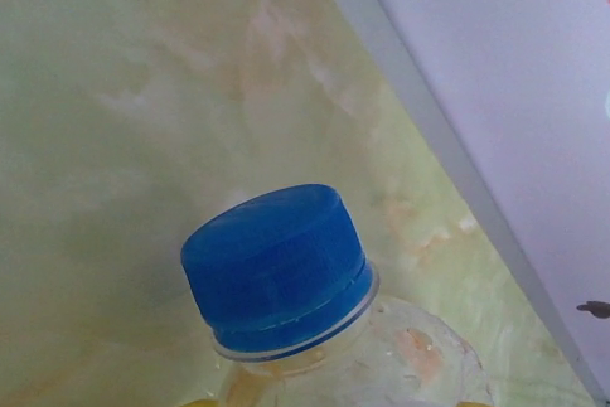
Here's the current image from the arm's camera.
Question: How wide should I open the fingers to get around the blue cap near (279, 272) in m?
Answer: 0.028 metres

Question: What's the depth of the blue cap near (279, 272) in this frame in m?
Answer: 0.075 metres

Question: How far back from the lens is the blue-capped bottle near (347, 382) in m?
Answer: 0.083 metres

